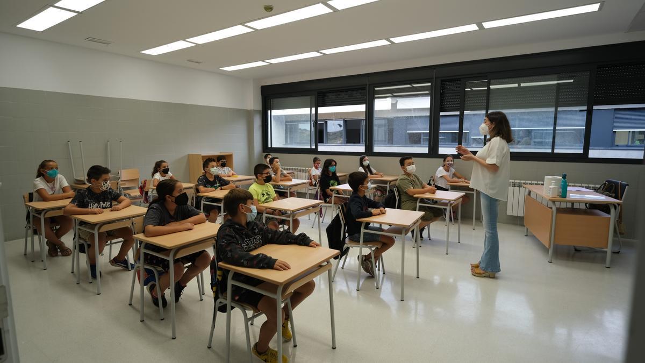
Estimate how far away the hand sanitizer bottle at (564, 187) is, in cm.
427.3
